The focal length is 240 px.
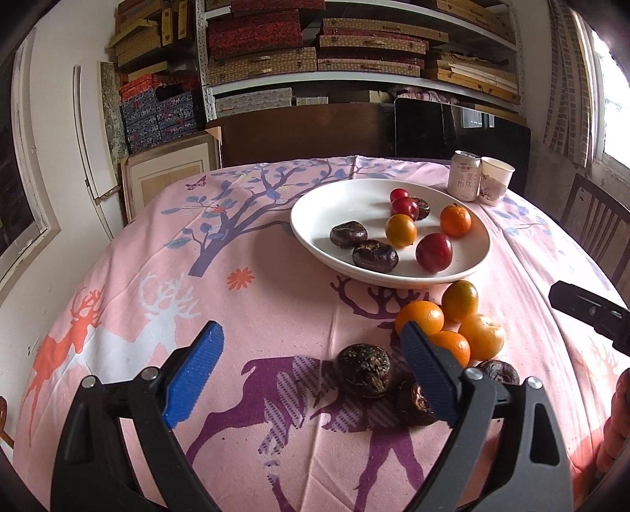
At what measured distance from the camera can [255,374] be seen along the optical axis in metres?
0.167

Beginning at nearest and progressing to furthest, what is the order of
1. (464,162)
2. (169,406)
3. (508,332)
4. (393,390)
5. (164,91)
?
1. (169,406)
2. (393,390)
3. (508,332)
4. (464,162)
5. (164,91)

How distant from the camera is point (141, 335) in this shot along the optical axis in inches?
7.42

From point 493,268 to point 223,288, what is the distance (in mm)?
322

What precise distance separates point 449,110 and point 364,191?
1.010 meters

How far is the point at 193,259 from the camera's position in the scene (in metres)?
0.290

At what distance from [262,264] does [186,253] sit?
12.0cm

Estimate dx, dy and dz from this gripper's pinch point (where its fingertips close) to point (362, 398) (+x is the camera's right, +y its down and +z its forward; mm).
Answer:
(36, 63, 18)

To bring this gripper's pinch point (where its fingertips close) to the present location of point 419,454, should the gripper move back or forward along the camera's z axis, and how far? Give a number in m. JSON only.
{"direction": "back", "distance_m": 0.024}

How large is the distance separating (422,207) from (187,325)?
32.8cm

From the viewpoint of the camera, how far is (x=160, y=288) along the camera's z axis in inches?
9.58

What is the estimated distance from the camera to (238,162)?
3.670ft

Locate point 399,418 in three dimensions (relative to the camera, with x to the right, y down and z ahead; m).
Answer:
(0.060, 0.108, 0.131)

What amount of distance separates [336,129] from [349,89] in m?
0.283

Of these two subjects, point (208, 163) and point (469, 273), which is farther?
point (208, 163)

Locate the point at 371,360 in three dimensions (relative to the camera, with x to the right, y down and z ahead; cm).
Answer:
(4.0, 6.7, 14.8)

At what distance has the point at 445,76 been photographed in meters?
0.826

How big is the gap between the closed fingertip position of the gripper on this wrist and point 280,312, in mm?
92

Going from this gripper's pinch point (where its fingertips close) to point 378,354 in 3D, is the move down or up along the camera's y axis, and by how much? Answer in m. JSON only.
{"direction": "down", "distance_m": 0.030}

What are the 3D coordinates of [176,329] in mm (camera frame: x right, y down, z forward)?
(-131, 67, 201)

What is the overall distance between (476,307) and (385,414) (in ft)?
0.392

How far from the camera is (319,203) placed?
343 mm

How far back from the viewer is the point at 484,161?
0.344 meters

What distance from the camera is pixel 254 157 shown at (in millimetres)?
1114

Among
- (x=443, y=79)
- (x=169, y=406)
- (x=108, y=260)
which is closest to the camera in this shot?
(x=169, y=406)

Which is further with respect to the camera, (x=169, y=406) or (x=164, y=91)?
(x=164, y=91)

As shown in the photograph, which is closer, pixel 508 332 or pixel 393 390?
pixel 393 390
